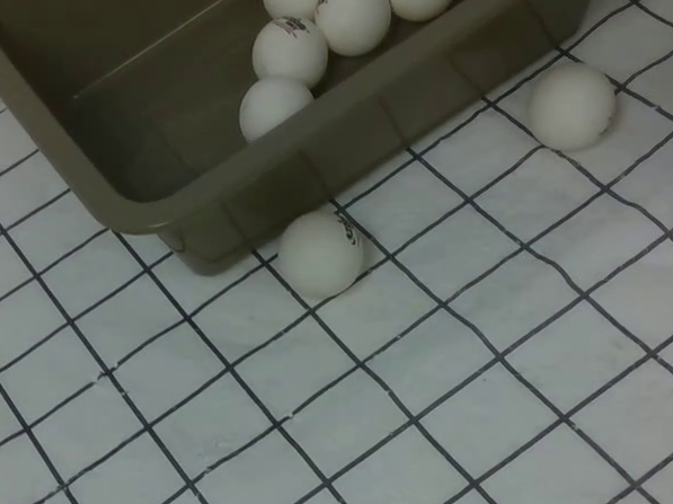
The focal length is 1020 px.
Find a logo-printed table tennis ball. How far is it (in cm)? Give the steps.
Pixel: (291, 49)
Edges: (254, 43), (327, 56)
Span in the image = √((327 - 254)² + (56 - 43)²) = 74 px
Actual span ≈ 3.8 cm
Distance = focal length × actual span / span in the image = 1020 × 3.8 / 74 = 52.4 cm
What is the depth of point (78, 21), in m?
0.55
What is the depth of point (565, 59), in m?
0.52
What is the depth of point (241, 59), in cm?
56.8
